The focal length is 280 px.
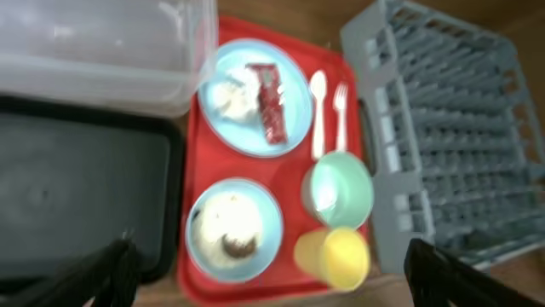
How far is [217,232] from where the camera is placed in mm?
351

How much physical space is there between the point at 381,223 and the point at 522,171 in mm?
446

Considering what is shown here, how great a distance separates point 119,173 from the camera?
0.33 metres

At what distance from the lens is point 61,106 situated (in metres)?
0.29

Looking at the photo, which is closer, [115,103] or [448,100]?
[115,103]

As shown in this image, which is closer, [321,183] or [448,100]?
[321,183]

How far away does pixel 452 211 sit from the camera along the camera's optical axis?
1.761 ft

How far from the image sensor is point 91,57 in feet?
1.12

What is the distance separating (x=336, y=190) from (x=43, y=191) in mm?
391

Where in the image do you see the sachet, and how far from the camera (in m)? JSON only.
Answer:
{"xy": [270, 101], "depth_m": 0.429}

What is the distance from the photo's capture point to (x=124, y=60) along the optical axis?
1.176ft

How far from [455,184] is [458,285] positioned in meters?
0.58

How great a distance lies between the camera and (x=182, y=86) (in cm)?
30.4

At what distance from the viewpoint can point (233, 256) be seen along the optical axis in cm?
34.9

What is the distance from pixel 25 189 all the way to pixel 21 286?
0.10m

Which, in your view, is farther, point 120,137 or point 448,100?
point 448,100

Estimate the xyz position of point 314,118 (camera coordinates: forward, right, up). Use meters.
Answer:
(0.473, 0.070, 0.062)

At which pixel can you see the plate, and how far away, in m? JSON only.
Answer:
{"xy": [297, 101], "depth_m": 0.463}

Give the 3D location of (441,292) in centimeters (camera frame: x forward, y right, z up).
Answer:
(7.7, 4.7, -3.9)
